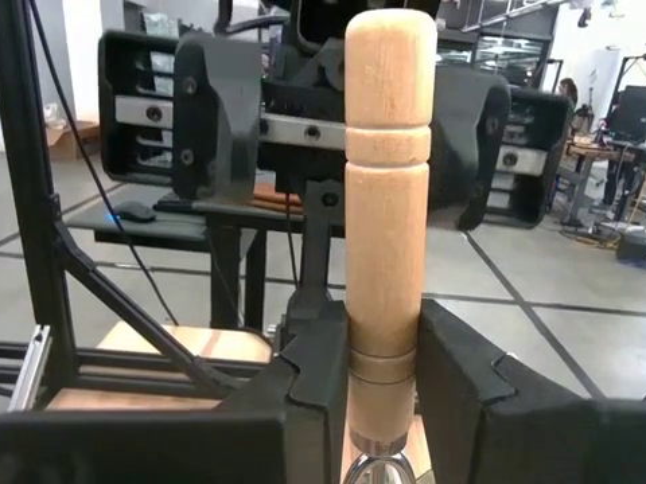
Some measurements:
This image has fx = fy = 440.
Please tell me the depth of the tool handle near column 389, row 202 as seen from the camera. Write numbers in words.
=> eight centimetres
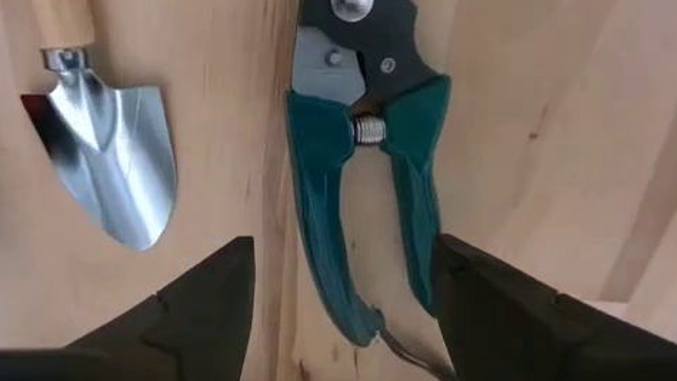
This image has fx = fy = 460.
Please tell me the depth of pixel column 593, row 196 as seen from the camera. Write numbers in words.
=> seventeen centimetres
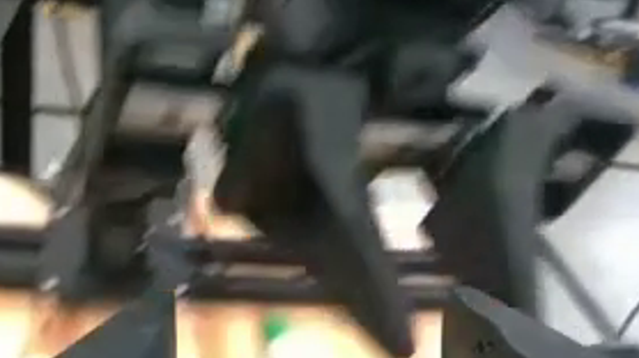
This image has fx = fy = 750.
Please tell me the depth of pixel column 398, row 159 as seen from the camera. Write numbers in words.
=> twenty-seven centimetres
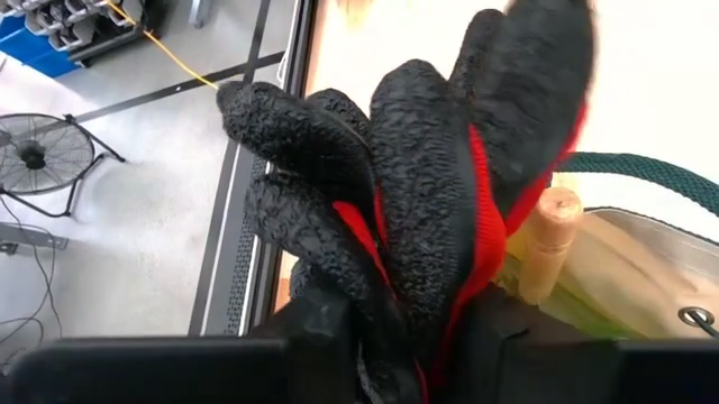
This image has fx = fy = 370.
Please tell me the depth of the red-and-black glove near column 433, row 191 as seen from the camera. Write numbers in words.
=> eight centimetres
